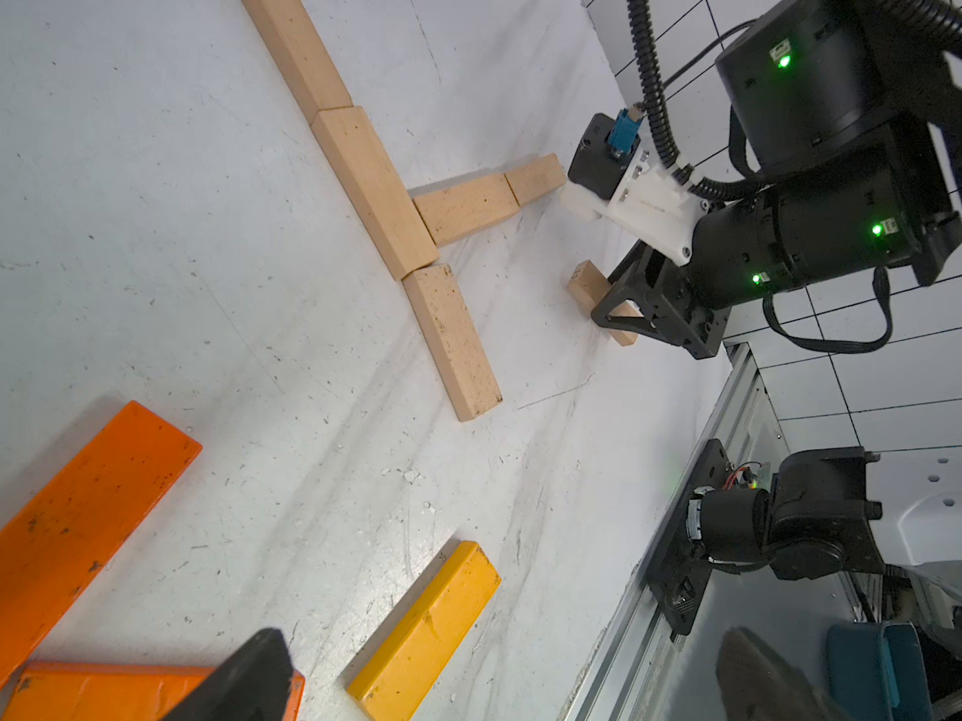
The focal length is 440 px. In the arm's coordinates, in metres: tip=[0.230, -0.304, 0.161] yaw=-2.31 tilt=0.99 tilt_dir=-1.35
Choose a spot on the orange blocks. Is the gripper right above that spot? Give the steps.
Orange blocks: at (37, 547)
Spot straight below the gripper: (283, 590)
Offset right in the picture ≈ -0.081 m
Offset up in the picture ≈ 0.019 m
Picture right, in the arm's axes = (cos(yaw), sin(yaw)) = (cos(-2.31), sin(-2.31)) = (-0.674, -0.739)
Picture up, in the arm's axes = (-sin(yaw), cos(yaw)) = (0.739, -0.674)
Move = offset right × picture right + offset up × picture up = -0.081 × (-0.674, -0.739) + 0.019 × (0.739, -0.674) = (0.069, 0.047) m
Goal = tip + move = (0.230, -0.304) + (0.069, 0.047) = (0.299, -0.257) m
Length of the move = √(0.069² + 0.047²) = 0.083 m
Lined up (within 0.02 m)? 0.083 ≥ 0.02, so no
